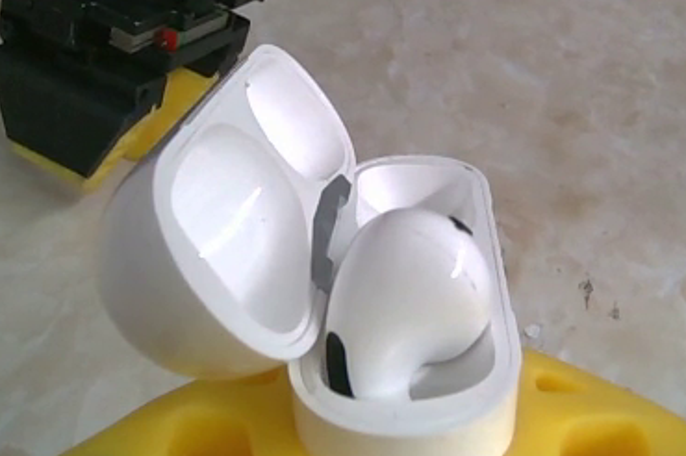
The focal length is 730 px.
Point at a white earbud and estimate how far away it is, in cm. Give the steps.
Position in the image: (410, 291)
Endpoints: (409, 208), (409, 380)
Size in the image = 380 − 208 = 172 px
Physical size ≈ 1.5 cm
Depth = focal length × physical size ÷ size in the image = 730 × 1.5 ÷ 172 = 6.4 cm
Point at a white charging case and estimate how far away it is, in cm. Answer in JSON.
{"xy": [230, 227], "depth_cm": 6.5}
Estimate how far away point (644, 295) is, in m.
0.35
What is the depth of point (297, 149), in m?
0.09
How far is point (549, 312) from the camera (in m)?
0.33
